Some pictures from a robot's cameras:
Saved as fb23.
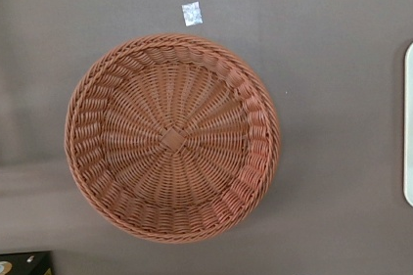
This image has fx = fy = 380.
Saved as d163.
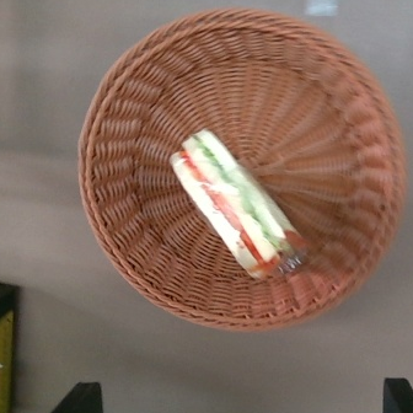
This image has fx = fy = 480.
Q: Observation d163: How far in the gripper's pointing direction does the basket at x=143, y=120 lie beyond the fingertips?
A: The axial distance from the jaws to the basket at x=143, y=120 is 31.6 cm.
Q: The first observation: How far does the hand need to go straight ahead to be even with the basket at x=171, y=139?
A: Looking down the gripper's axis, the fingertips are behind the basket at x=171, y=139 by 40.2 cm.
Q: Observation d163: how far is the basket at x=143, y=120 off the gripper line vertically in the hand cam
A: The TCP, moving up or down in the tool frame to center on the basket at x=143, y=120, needs to go 9.1 cm up.
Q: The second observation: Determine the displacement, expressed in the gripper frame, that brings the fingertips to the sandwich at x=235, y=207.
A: The gripper-frame move from the fingertips to the sandwich at x=235, y=207 is 2.0 cm to the left, 1.8 cm up and 23.8 cm forward.
